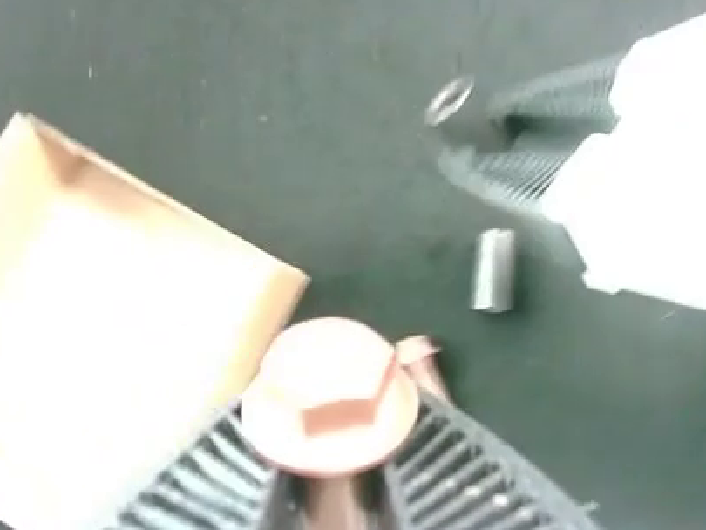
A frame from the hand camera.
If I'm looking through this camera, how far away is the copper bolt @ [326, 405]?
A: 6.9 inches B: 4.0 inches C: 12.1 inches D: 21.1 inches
B
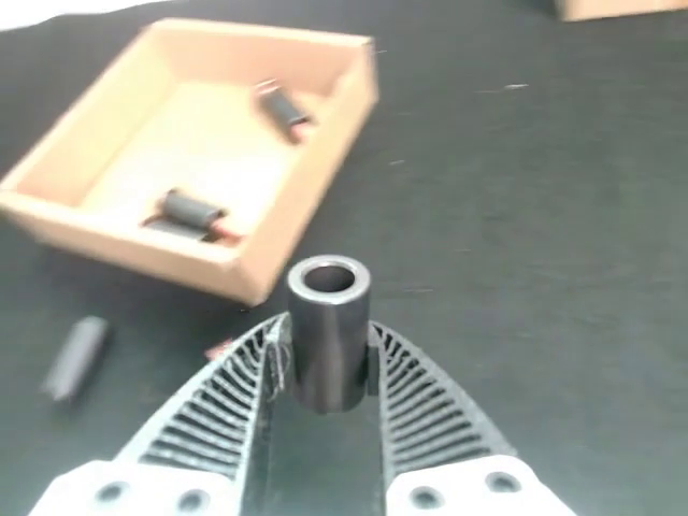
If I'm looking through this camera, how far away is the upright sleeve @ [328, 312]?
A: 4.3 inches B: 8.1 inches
A
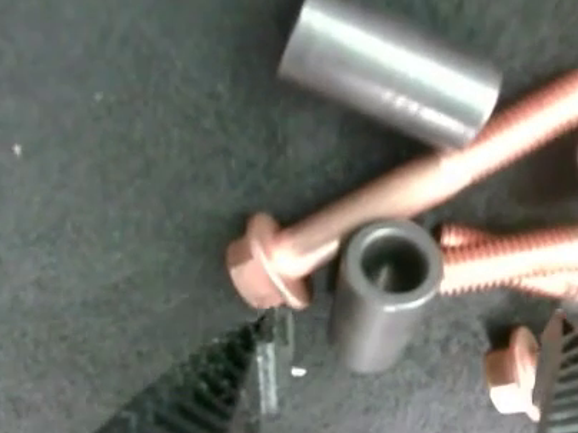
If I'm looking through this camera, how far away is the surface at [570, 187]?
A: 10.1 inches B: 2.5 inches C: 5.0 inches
C
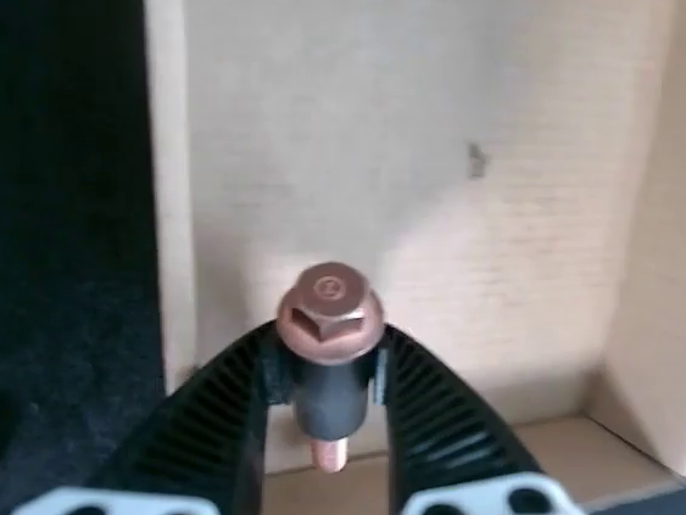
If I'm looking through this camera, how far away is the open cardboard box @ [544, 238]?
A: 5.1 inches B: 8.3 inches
B
